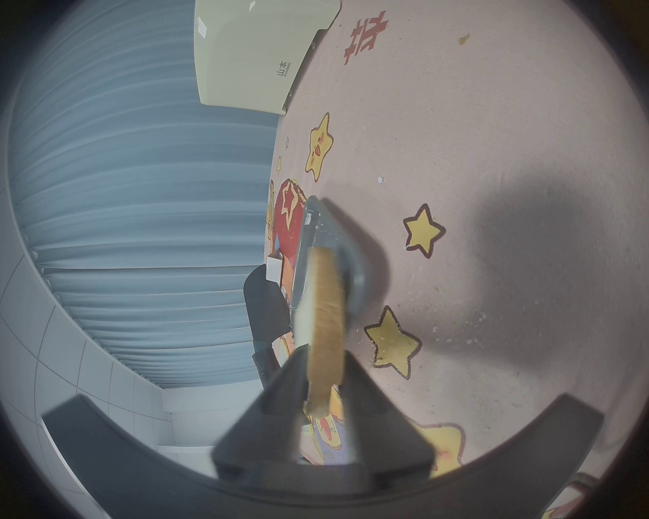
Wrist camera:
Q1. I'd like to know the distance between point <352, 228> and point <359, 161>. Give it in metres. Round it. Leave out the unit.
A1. 0.04

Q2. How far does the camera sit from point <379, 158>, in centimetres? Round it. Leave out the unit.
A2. 8

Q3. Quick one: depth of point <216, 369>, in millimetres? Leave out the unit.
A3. 2102

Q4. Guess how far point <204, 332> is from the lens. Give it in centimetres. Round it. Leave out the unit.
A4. 145

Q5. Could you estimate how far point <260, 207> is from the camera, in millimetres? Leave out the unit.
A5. 925

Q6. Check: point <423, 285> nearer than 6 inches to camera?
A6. yes

